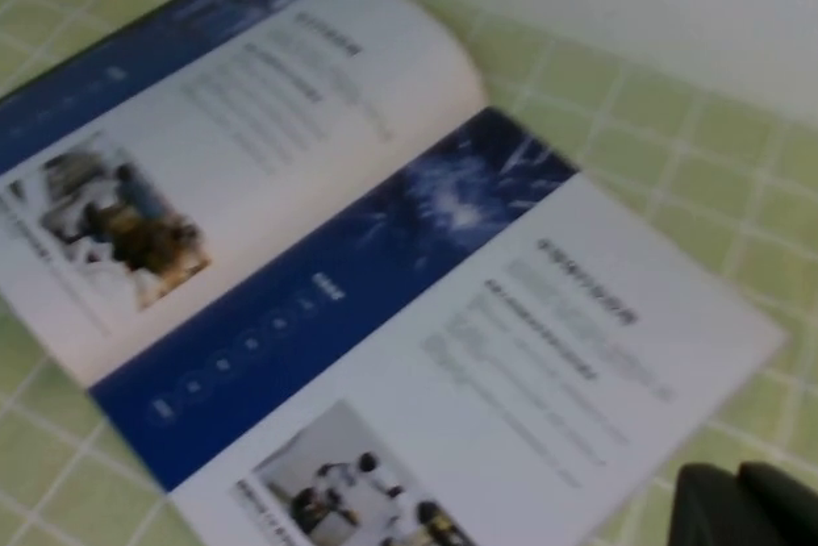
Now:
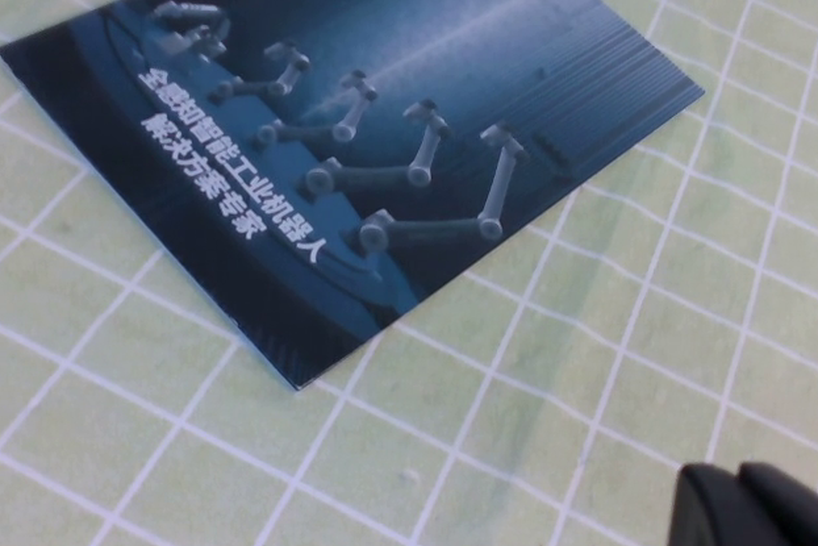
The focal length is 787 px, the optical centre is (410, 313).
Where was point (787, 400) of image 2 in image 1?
out of view
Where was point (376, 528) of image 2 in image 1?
out of view
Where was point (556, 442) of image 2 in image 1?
out of view
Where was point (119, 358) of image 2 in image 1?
out of view
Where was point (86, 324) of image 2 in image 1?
out of view
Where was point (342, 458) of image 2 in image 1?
out of view
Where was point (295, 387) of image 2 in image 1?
out of view
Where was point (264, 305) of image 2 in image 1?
out of view
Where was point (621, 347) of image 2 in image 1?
out of view
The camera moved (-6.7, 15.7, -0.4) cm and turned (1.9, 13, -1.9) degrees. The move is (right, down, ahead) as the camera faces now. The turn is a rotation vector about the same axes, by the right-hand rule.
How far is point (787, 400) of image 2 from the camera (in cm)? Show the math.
Same point in image 1: out of view, so can't triangulate
Estimated depth ≈ 34.9 cm
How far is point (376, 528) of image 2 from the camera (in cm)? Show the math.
Same point in image 1: out of view, so can't triangulate
Estimated depth ≈ 28.8 cm
